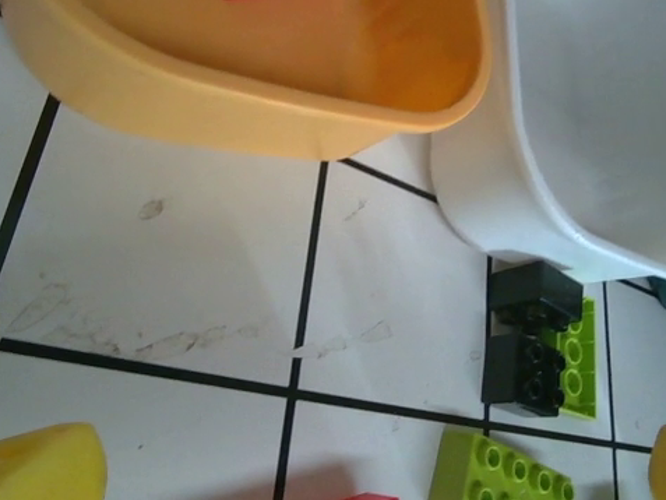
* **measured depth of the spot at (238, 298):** 19.8 cm
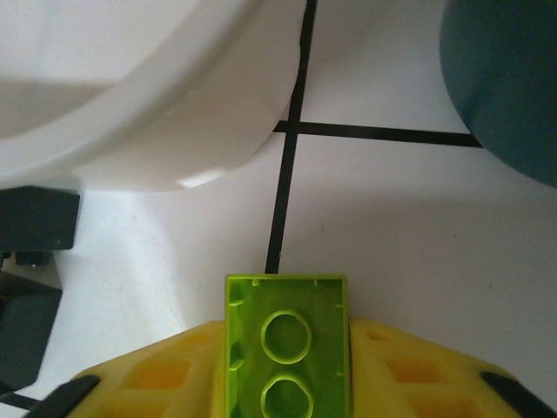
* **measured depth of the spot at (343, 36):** 10.8 cm
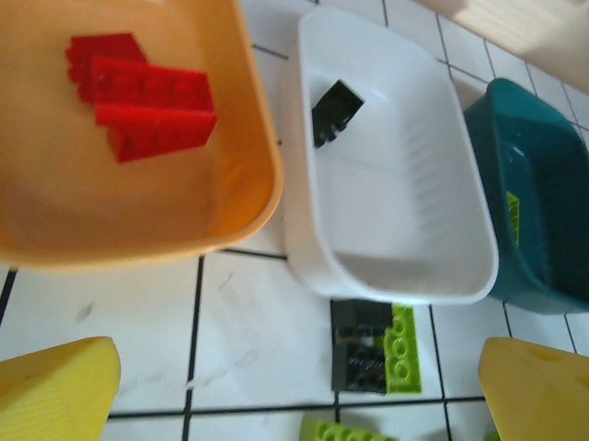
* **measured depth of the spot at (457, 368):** 30.2 cm
